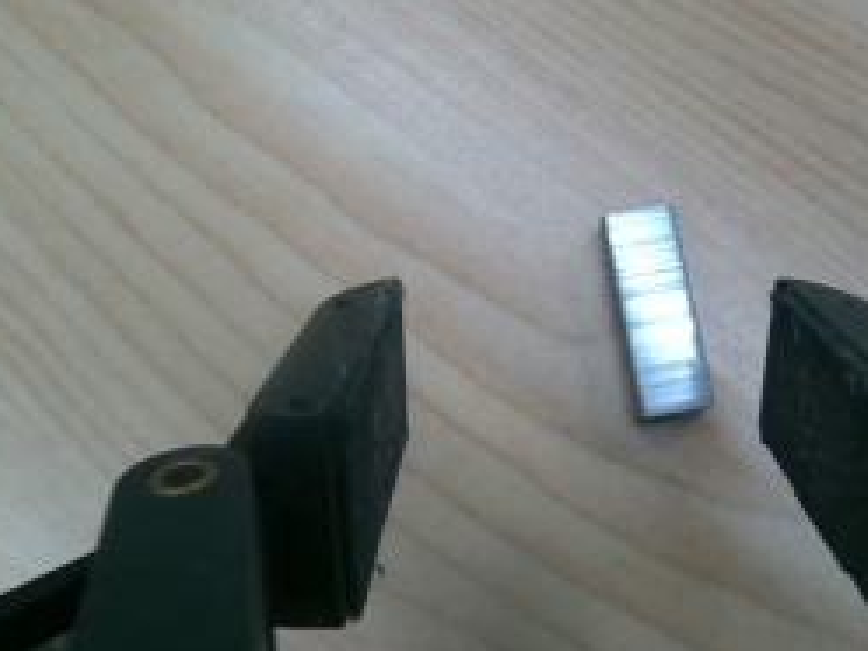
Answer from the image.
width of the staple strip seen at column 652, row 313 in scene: 1.3 cm
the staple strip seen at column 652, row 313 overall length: 3.6 cm
